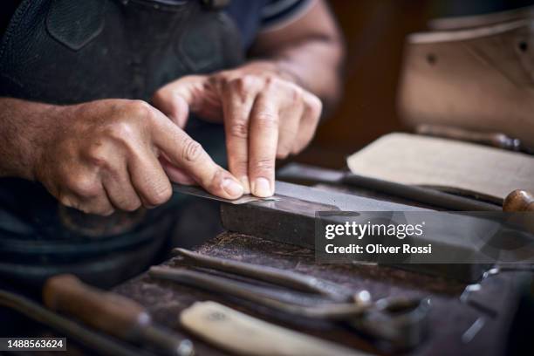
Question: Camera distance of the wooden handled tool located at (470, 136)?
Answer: 74.6 centimeters

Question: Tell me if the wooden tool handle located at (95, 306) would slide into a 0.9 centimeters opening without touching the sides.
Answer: No

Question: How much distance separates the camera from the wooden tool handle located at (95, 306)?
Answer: 46.0 centimeters

